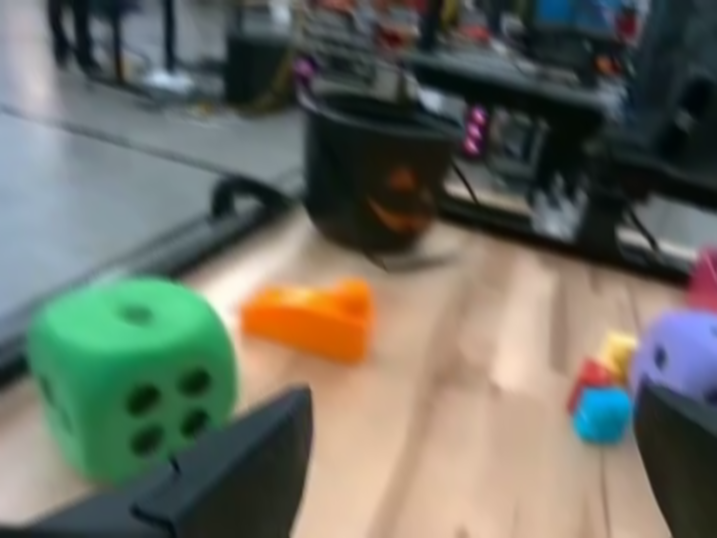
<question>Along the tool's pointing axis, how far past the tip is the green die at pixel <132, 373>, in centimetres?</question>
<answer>12.7 centimeters.</answer>
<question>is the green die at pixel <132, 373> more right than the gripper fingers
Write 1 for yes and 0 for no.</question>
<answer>0</answer>
